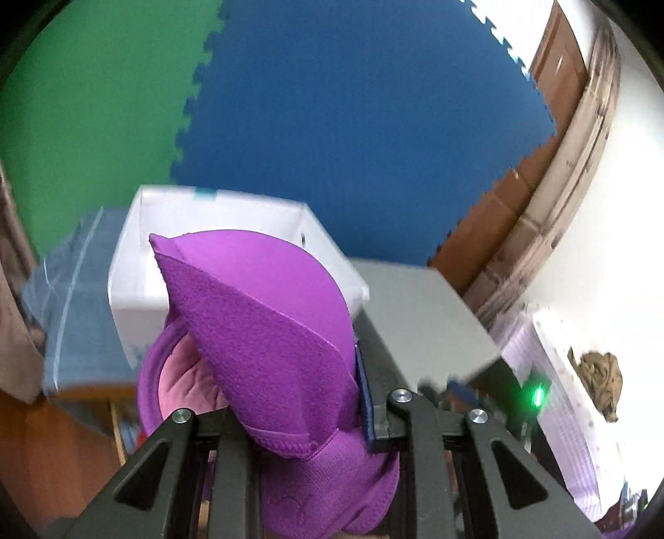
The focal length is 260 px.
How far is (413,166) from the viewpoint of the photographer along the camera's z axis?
65.8cm

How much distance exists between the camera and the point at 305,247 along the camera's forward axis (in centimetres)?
45.2

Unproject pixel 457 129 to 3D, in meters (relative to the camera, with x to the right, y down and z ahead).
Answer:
(0.367, -0.442, 0.581)

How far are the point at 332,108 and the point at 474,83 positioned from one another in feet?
1.40

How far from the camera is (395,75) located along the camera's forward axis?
0.43 meters

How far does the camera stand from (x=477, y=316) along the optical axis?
1.41 metres

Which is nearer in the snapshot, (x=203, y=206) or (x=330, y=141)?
(x=203, y=206)

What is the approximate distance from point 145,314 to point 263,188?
477mm

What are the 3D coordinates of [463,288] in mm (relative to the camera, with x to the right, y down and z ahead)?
(864, 48, 1510)

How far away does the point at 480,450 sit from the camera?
0.166 feet

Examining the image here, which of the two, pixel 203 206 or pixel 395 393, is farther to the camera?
pixel 203 206

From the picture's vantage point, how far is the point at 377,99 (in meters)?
0.48

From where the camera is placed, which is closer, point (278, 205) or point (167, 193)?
point (167, 193)

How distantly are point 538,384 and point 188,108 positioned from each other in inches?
27.29

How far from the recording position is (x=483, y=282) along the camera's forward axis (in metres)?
1.37

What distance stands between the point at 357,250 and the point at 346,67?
57.4cm

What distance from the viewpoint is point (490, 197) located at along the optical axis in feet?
3.17

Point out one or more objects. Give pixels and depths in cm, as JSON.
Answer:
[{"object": "purple bra", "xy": [270, 331], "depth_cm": 6.3}]
